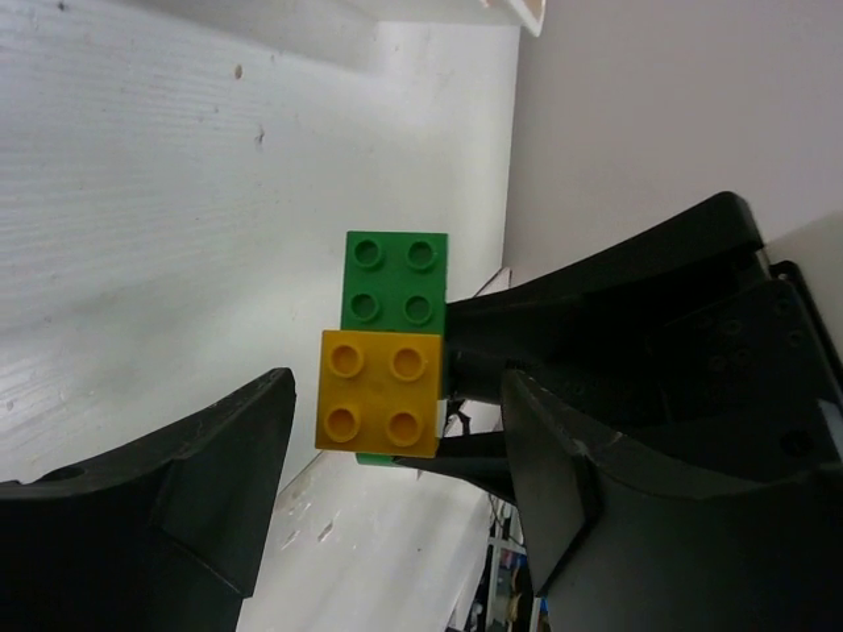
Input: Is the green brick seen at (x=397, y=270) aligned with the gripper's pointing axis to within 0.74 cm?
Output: No
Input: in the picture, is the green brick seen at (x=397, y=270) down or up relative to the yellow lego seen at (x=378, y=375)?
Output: Up
